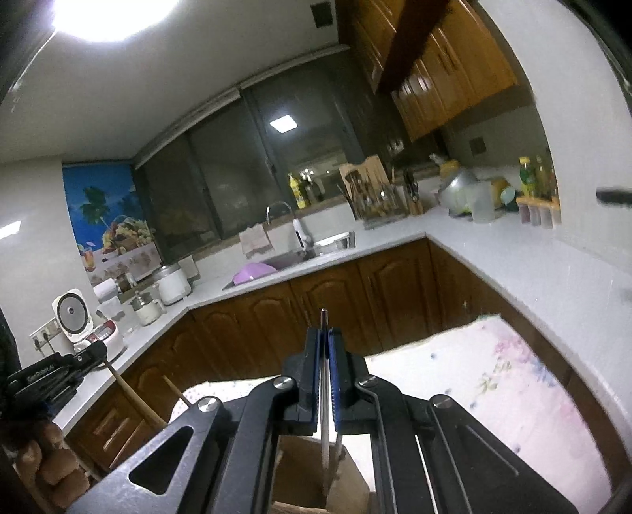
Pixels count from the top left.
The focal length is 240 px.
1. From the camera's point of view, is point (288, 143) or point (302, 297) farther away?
point (288, 143)
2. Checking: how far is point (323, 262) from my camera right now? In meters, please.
1.17
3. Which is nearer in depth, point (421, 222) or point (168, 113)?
point (421, 222)
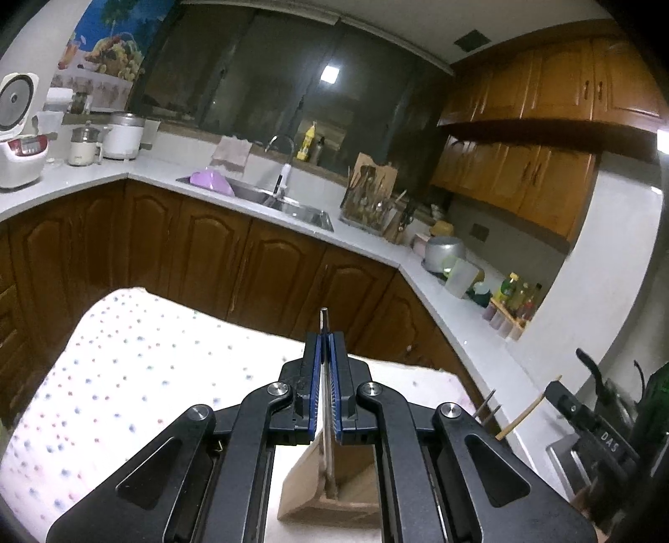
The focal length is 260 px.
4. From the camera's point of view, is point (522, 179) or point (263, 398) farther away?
point (522, 179)
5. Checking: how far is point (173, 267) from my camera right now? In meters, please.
1.15
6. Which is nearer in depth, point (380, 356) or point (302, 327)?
point (380, 356)
